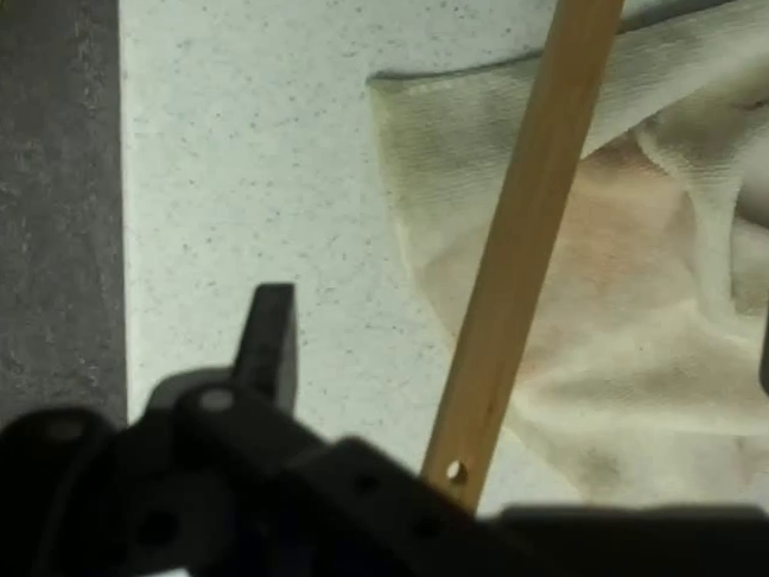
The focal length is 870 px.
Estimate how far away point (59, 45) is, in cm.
117.4
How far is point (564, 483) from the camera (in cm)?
41.4
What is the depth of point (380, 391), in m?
0.379
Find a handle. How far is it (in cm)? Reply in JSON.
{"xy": [546, 173], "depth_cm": 19.6}
